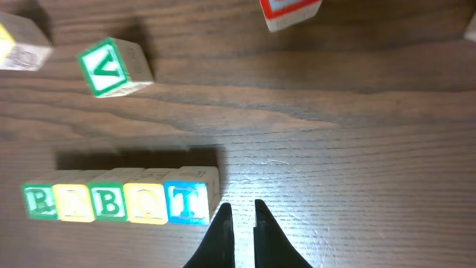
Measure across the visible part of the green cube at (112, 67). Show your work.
True size ≈ 4.0 cm
Edge pixels: (86, 79), (143, 55)
Apparent size = √((143 - 86)² + (79 - 55)²) = 62 px
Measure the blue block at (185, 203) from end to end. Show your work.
True size ≈ 2.9 cm
Edge pixels: (166, 203), (207, 203)
Apparent size = 207 - 166 = 41 px
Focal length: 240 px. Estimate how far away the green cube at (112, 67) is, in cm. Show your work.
Distance from the camera = focal length × true size / apparent size = 240 × 4.0 / 62 = 15.5 cm
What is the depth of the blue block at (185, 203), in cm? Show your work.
Distance from the camera = focal length × true size / apparent size = 240 × 2.9 / 41 = 17.0 cm
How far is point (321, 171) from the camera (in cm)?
16.8
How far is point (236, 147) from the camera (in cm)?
17.6
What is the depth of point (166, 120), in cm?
18.3
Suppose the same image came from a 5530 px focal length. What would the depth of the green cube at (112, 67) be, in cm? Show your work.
Distance from the camera = focal length × true size / apparent size = 5530 × 4.0 / 62 = 356.8 cm
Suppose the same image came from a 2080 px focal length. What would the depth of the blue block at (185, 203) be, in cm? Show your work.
Distance from the camera = focal length × true size / apparent size = 2080 × 2.9 / 41 = 147.1 cm
